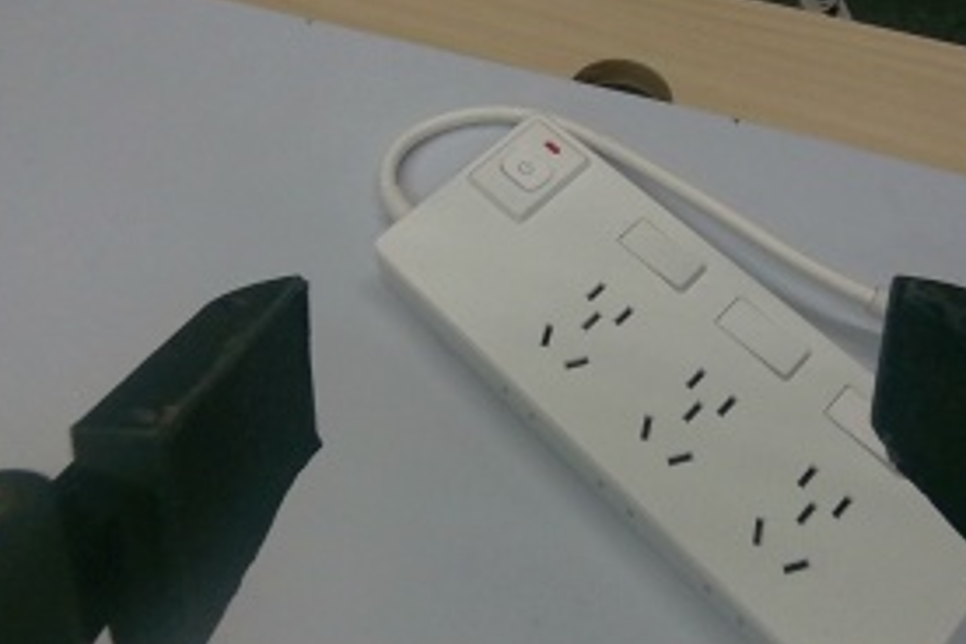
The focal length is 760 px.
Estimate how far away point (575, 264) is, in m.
0.265
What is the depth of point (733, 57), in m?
0.369
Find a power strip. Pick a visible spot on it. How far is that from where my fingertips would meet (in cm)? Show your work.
Where the fingertips would meet: pixel (583, 316), depth: about 11.2 cm
Power strip: pixel (691, 393), depth: about 24.3 cm
Ahead = object depth - fingertip depth = 24.3 - 11.2 = 13.1 cm
Right of the fingertips: about 4.5 cm
Down from the fingertips: about 3.2 cm
Straight-line distance = sqrt(ahead^2 + right^2 + down^2) = sqrt(13.1^2 + 4.5^2 + 3.2^2) = 14.2 cm
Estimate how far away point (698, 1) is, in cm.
38.6
